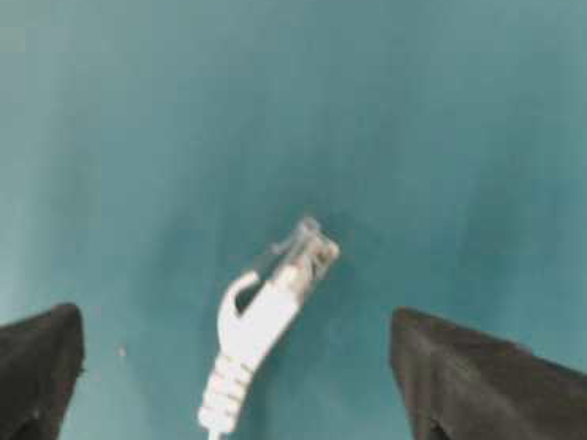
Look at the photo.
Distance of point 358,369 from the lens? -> 18.5 centimetres
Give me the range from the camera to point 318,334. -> 18.5 centimetres
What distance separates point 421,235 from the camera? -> 18.6 centimetres
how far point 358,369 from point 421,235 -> 2.7 centimetres
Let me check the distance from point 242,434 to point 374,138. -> 5.8 centimetres
